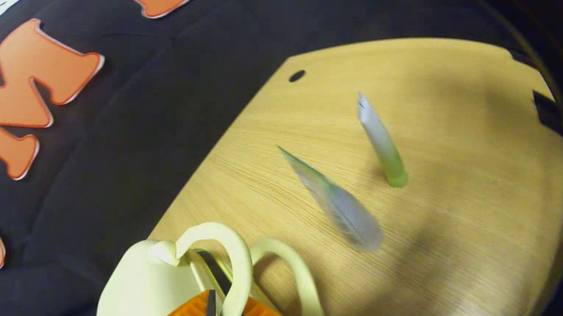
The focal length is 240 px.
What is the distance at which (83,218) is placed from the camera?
17.55 inches

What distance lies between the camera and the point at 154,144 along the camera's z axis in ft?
1.806

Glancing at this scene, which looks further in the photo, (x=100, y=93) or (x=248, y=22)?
(x=248, y=22)

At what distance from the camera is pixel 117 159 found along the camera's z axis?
49.0 centimetres

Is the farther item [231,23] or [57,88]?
[231,23]

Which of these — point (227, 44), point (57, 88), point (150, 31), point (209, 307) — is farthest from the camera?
point (227, 44)

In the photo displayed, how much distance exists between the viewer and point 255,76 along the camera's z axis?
2.213 ft

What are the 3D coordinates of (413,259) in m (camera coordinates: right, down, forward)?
(0.139, 0.102, 0.187)

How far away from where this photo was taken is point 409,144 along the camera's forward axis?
10.95 inches

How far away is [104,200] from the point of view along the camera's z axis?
19.01 inches

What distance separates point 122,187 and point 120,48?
42.5 centimetres

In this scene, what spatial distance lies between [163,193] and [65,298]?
0.582m

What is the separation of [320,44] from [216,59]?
0.430 meters

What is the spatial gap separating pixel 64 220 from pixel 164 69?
533mm

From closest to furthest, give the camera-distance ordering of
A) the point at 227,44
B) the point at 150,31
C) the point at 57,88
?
the point at 57,88, the point at 150,31, the point at 227,44

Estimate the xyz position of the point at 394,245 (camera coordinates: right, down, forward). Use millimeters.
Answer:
(124, 94, 210)

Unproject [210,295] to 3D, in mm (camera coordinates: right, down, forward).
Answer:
(-38, 90, 110)

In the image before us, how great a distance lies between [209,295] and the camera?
0.110 meters

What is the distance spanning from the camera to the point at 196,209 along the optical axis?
1.685 ft

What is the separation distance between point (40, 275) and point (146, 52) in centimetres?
81.3

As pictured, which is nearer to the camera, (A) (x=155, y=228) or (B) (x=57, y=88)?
(B) (x=57, y=88)

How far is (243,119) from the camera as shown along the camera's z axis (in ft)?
2.124

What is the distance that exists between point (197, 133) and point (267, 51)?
0.366 metres
